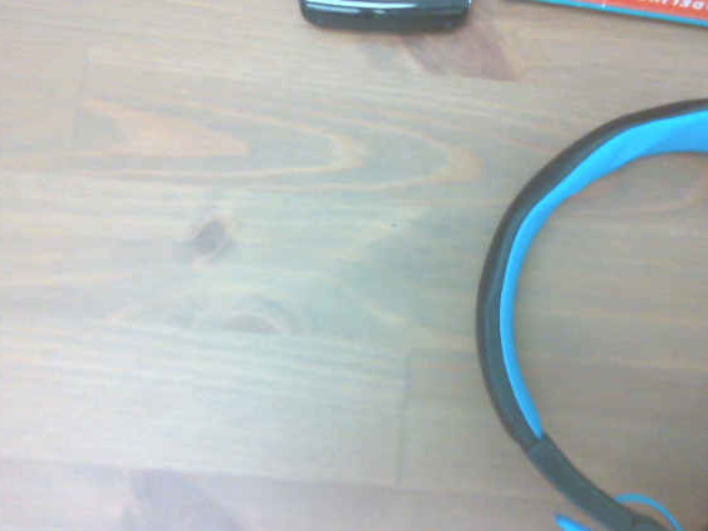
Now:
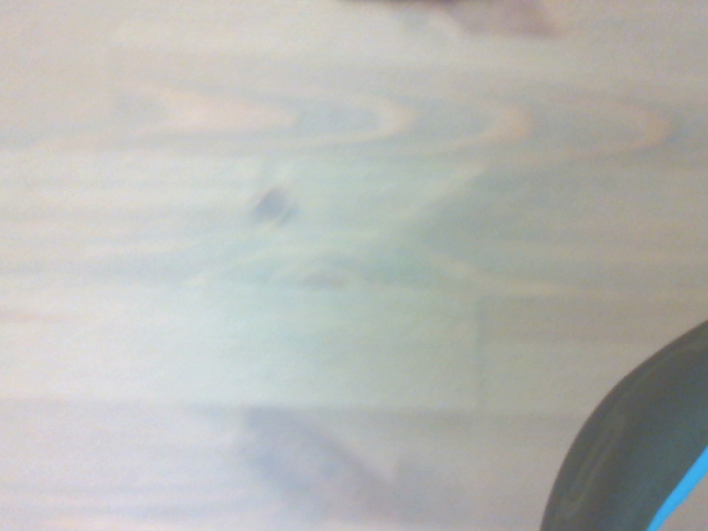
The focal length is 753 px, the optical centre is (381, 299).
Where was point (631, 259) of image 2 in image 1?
[572, 316]
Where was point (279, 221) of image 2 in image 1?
[213, 257]
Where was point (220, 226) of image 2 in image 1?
[151, 258]
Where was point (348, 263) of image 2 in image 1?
[281, 304]
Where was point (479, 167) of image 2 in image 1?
[419, 214]
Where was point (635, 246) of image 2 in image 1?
[575, 302]
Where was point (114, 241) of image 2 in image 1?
[39, 268]
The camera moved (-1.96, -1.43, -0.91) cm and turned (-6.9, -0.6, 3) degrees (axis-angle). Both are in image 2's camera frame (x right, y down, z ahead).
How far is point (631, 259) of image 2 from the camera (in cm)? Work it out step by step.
In image 1: (572, 316)
Lens distortion: small
Corrected for the turn = (572, 316) rotated by (6.9, 0.6, -3) degrees = (580, 215)
Parallax in x = 580 − 631 = -51 px
Pixels from centre = 580 − 381 = 199 px
Depth = (focal length × move right − pixels from centre × move ahead) ÷ parallax = (753 × (-1.96) − 199 × (-0.91)) ÷ (-51) = (-1475.88 − (-181.09)) ÷ (-51) = -1294.79 ÷ (-51) = 25.4 cm
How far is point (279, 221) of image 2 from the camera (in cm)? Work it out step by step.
In image 1: (213, 257)
Lens distortion: small
Corrected for the turn = (213, 257) rotated by (6.9, 0.6, -3) degrees = (215, 174)
Parallax in x = 215 − 279 = -64 px
Pixels from centre = 215 − 381 = -166 px
Depth = (focal length × move right − pixels from centre × move ahead) ÷ parallax = (753 × (-1.96) − (-166) × (-0.91)) ÷ (-64) = (-1475.88 − 151.06) ÷ (-64) = -1626.94 ÷ (-64) = 25.4 cm
